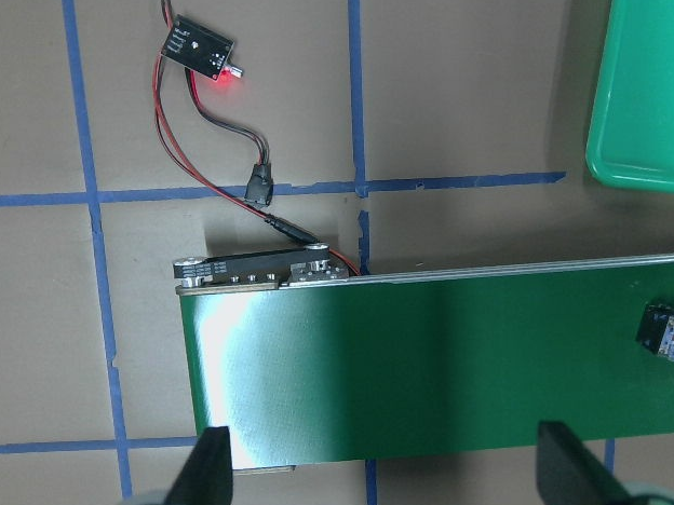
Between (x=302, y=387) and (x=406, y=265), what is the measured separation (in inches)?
5.75

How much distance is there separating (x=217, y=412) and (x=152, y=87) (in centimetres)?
27.8

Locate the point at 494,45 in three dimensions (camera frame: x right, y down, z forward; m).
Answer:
(0.136, -0.179, 0.433)

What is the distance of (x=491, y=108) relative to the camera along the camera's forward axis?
1.448 ft

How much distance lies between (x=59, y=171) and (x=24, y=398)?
22.0cm

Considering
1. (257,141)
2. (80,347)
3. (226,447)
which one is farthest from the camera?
(80,347)

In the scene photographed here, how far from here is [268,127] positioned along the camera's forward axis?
1.443ft

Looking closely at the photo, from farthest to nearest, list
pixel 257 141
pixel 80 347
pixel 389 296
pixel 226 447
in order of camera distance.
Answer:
1. pixel 80 347
2. pixel 257 141
3. pixel 389 296
4. pixel 226 447

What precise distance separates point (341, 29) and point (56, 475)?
1.634 feet

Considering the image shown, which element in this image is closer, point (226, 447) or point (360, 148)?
point (226, 447)

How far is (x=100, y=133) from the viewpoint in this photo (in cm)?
43.7

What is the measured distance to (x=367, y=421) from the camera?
40.9 centimetres

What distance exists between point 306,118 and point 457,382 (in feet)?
0.85

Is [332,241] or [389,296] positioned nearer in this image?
[389,296]

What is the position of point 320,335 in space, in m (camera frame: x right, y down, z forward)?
(-0.013, 0.066, 0.397)

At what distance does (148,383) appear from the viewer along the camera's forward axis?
47.6cm

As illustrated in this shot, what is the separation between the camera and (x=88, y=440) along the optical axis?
0.48 m

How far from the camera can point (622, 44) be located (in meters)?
0.43

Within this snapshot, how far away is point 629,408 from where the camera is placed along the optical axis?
413 millimetres

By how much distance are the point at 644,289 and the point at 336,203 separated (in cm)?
26.3

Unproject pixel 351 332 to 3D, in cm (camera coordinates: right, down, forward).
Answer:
(1.2, 6.4, 39.7)

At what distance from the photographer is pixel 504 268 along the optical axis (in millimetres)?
400

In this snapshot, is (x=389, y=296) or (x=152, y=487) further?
(x=152, y=487)
